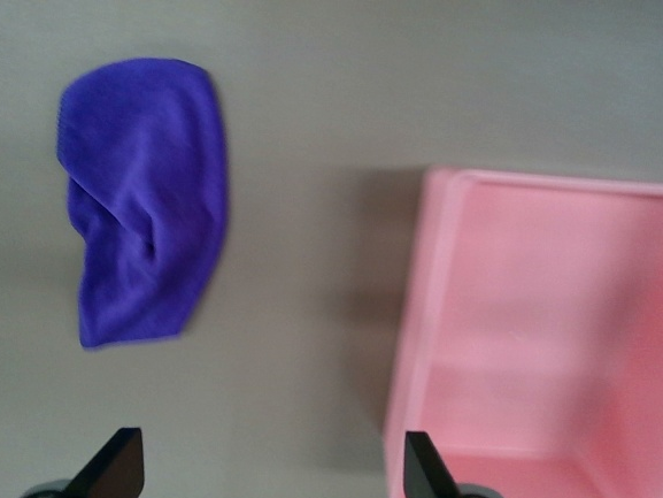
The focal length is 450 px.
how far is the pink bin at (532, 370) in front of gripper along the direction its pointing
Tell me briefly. The axial distance from the jaws to the pink bin at (532, 370) is 0.271 meters.
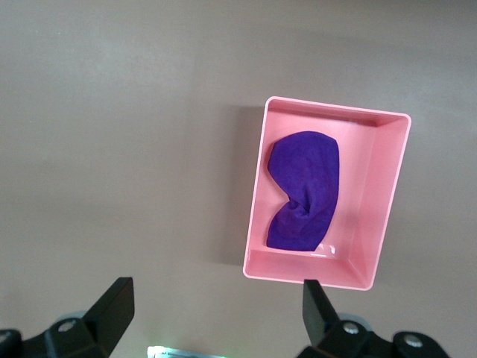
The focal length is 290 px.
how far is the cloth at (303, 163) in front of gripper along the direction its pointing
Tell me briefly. The axial distance from the jaws to the cloth at (303, 163) is 0.400 meters.
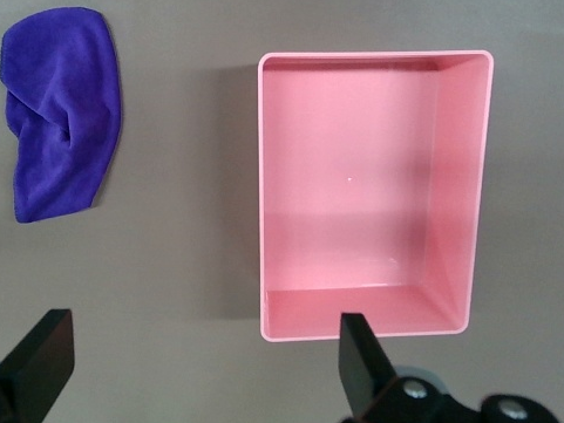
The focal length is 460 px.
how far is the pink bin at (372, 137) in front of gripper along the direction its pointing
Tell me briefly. The axial distance from the jaws to the pink bin at (372, 137) is 0.411 meters.
